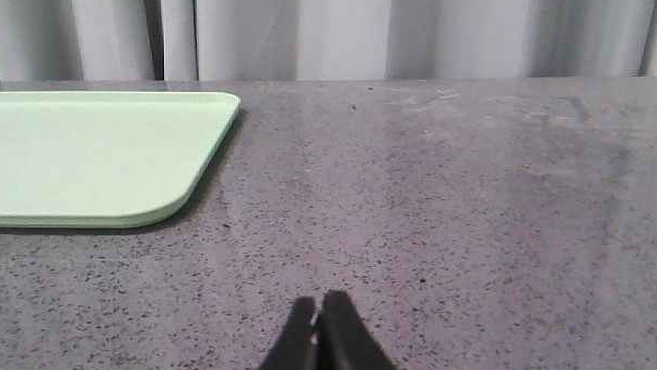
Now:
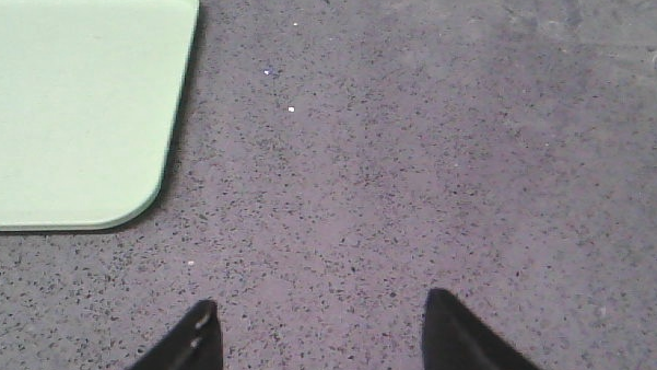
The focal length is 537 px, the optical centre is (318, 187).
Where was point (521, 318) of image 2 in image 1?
[570, 300]
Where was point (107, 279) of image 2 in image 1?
[121, 265]
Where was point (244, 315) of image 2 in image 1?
[260, 292]
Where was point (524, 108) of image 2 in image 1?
[546, 163]
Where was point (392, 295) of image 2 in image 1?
[422, 280]
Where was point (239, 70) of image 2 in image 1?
[272, 142]
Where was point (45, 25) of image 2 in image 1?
[103, 116]
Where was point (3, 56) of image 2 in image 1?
[61, 130]
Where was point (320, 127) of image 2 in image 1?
[346, 173]
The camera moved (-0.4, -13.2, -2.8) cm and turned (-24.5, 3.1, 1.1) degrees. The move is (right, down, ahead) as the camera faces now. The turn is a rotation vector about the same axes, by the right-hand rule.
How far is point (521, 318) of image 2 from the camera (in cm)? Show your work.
In image 1: (570, 300)
Lens distortion: small
Corrected for the turn = (570, 300) rotated by (24.5, -3.1, -1.1) degrees = (536, 62)
Parallax in y = 62 - 318 = -256 px
Pixels from centre = 62 - 187 = -125 px
Depth = (focal length · move down - pixels from centre · move ahead) / parallax = (537 · (-13.2) - (-125) · (-2.8)) / (-256) = (-7088.4 - 350) / (-256) = -7438.4 / (-256) = 29.1 cm
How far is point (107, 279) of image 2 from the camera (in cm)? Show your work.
In image 1: (121, 265)
Lens distortion: small
Corrected for the turn = (121, 265) rotated by (24.5, -3.1, -1.1) degrees = (80, 34)
Parallax in y = 34 - 279 = -245 px
Pixels from centre = 34 - 187 = -153 px
Depth = (focal length · move down - pixels from centre · move ahead) / parallax = (537 · (-13.2) - (-153) · (-2.8)) / (-245) = (-7088.4 - 428.4) / (-245) = -7516.8 / (-245) = 30.7 cm
